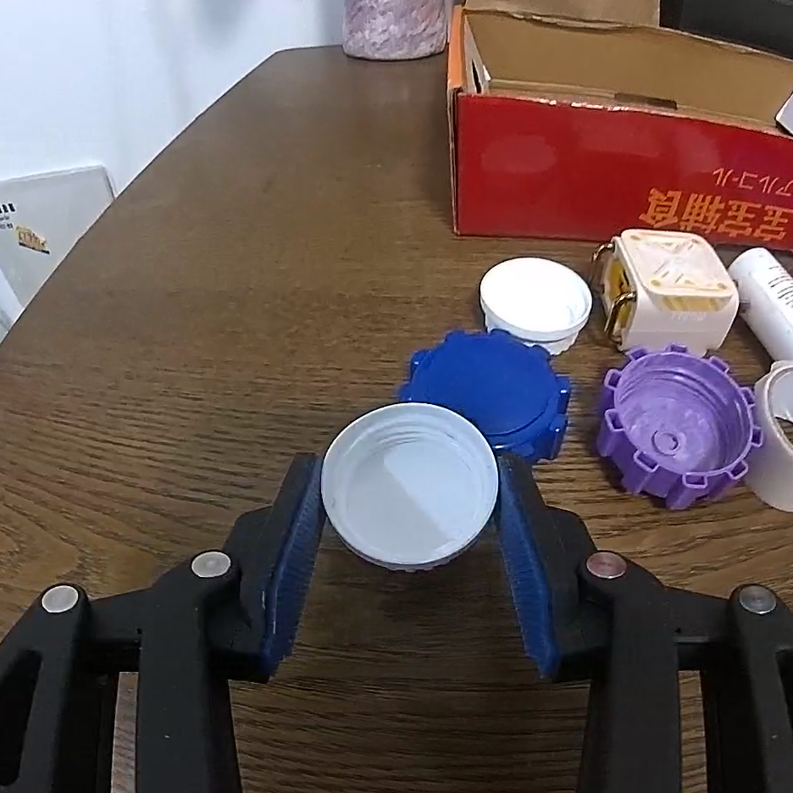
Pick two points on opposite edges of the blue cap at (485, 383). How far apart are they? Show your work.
Actual size ~ 5.3 cm
Endpoints: (415, 351), (567, 420)
Apparent size = sqrt((567 - 415)**2 + (420 - 351)**2) = 167 px
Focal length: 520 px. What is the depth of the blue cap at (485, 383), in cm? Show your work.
Distance = focal length * actual size / apparent size = 520 * 5.3 / 167 = 16.5 cm
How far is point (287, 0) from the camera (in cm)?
51.8
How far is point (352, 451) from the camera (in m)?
0.117
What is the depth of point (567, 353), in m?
0.184
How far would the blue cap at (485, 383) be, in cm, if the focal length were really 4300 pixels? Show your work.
Distance = focal length * actual size / apparent size = 4300 * 5.3 / 167 = 136.5 cm
